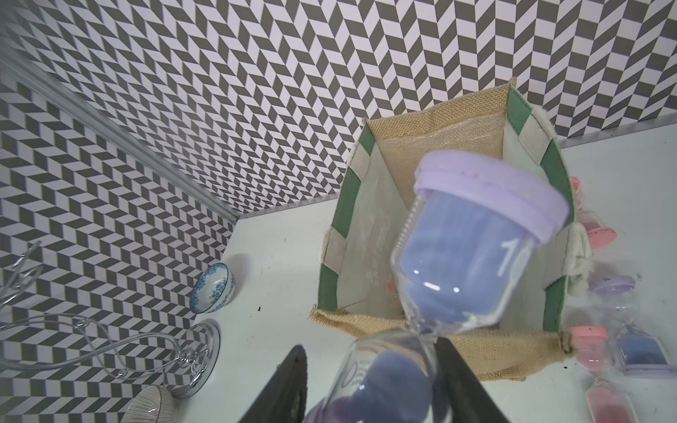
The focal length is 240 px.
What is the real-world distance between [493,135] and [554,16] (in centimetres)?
16.6

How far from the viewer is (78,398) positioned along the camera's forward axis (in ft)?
1.523

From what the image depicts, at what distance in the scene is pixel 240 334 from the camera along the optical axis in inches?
19.74

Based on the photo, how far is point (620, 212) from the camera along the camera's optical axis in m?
0.364

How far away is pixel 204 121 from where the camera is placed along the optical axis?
0.513 m

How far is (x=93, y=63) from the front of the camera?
44.1cm

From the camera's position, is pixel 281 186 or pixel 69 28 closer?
pixel 69 28

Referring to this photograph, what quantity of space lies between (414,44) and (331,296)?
0.341m

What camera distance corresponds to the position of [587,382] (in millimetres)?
275

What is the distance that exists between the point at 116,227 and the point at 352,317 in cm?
64.1

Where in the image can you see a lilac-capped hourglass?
(476, 234)

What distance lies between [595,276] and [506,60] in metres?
0.312

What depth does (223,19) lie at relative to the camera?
0.357 metres

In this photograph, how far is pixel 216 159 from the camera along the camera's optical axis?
23.87 inches

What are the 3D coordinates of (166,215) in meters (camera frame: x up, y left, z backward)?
(0.001, 0.479, -0.635)

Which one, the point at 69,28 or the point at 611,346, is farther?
the point at 69,28

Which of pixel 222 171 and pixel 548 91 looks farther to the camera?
pixel 222 171

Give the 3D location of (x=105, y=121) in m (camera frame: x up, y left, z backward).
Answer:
(0.199, 0.541, -0.535)
